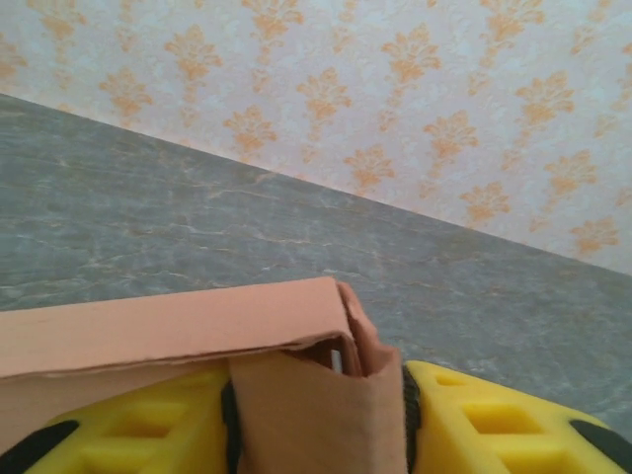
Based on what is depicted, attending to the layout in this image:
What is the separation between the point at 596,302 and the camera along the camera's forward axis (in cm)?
41.0

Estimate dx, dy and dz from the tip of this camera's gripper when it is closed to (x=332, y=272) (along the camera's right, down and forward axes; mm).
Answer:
(10, -3, 237)

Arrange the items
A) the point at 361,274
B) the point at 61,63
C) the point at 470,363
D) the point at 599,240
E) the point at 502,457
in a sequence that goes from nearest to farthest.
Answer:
the point at 502,457 < the point at 470,363 < the point at 361,274 < the point at 61,63 < the point at 599,240

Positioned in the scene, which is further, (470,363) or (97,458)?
(470,363)

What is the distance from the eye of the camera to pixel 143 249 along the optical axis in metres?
0.291

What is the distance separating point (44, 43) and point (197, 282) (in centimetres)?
33.7

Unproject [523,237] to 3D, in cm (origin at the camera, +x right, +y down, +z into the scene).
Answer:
(25.2, 0.5, 47.4)

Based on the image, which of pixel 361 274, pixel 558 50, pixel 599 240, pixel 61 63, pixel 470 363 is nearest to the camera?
pixel 470 363

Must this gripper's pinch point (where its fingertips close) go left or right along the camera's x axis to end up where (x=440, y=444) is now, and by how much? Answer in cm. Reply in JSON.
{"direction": "right", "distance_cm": 2.0}

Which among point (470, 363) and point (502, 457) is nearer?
point (502, 457)

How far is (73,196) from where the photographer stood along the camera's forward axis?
0.319 metres

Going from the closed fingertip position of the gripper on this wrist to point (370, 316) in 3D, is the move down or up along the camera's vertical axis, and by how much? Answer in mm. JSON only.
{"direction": "down", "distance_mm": 29}

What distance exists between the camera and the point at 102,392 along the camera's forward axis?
8.0 cm

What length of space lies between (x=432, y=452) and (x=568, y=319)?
0.373 meters

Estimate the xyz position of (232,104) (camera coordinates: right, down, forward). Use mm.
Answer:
(-96, -142, 421)

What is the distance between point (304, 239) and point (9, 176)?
0.828 ft

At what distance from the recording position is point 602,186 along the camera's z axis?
431 millimetres

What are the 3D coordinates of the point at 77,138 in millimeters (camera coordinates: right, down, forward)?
(-249, -98, 393)

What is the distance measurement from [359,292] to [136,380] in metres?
0.250

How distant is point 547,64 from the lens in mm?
371

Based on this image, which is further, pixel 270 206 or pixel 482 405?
pixel 270 206

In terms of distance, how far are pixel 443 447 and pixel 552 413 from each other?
0.064 ft

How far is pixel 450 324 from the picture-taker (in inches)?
12.51

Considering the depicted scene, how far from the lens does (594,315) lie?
0.389m

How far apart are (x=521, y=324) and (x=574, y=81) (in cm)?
24.4

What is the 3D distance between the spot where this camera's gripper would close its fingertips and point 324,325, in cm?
2.6

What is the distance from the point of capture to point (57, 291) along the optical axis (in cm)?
24.1
